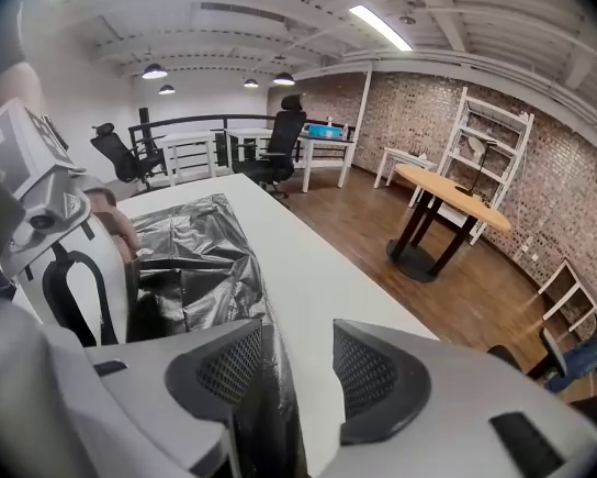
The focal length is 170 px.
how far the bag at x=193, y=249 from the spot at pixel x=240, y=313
About 0.13 m.
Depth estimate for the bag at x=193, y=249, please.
About 0.22 m.
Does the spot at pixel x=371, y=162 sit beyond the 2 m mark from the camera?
Yes.
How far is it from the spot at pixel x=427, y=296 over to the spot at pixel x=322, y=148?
About 3.62 m.
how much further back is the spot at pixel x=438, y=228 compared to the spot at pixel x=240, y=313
About 1.83 m.
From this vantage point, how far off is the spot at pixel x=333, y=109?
About 3.70 m.
